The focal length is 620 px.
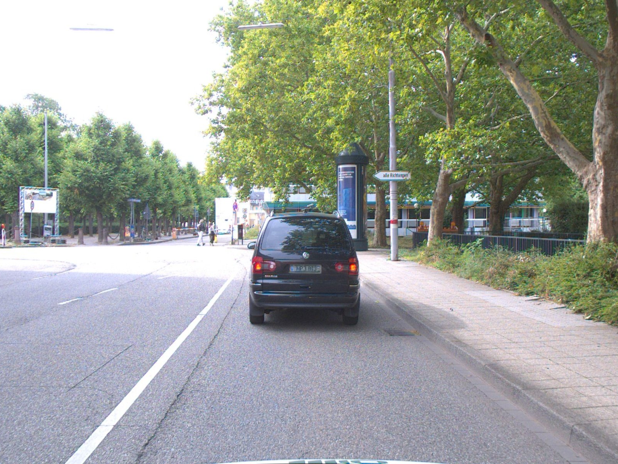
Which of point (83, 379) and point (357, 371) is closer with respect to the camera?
point (83, 379)

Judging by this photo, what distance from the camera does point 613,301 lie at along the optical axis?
8.64m

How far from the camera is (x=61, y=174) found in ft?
183

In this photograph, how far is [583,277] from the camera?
9.82 m

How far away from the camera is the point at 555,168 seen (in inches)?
955

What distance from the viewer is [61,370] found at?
658cm

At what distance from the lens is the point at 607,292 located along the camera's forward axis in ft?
30.4

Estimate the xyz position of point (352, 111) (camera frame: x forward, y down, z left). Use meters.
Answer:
(24.16, -4.47, -1.71)

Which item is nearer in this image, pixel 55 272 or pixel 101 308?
pixel 101 308

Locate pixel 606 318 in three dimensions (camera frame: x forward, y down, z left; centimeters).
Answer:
(881, 116, -419)

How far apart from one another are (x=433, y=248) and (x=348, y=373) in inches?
601

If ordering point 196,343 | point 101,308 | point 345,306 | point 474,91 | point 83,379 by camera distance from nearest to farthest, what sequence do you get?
point 83,379, point 196,343, point 345,306, point 101,308, point 474,91

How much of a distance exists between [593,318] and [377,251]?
783 inches

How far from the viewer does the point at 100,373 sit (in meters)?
6.43

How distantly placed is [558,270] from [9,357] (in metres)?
8.57

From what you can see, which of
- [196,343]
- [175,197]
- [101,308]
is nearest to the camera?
[196,343]

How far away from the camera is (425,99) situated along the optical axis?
2494 cm

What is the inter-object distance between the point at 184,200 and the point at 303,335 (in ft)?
228

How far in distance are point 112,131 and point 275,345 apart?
4437 cm

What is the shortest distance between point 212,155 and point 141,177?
22.9 ft

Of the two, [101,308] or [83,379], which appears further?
[101,308]

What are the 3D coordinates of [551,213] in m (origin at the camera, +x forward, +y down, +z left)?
(28.37, -0.79, -11.01)

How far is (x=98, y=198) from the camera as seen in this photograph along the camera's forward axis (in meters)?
48.0
